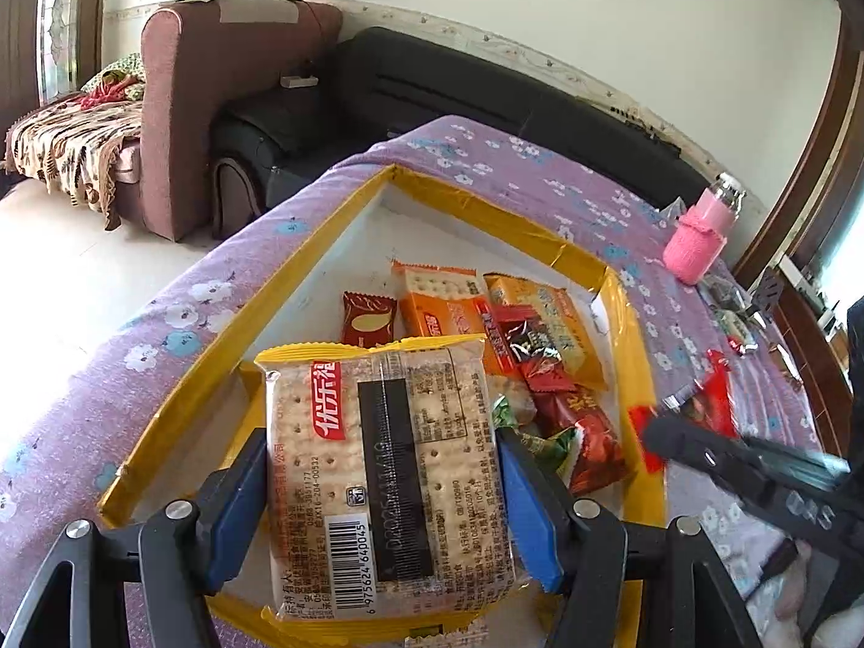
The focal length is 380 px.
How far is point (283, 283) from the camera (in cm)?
19.0
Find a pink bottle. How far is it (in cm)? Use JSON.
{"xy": [698, 241], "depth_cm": 39.6}
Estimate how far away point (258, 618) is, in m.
0.10
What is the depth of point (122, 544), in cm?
6.0
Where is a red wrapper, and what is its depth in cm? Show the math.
Position in the image: (368, 324)
Edges: (344, 318), (393, 323)
Apparent size = sqrt((393 - 344)**2 + (323 - 318)**2) = 49 px
Physical size ~ 2.8 cm
Depth = focal length * physical size / apparent size = 380 * 2.8 / 49 = 21.7 cm
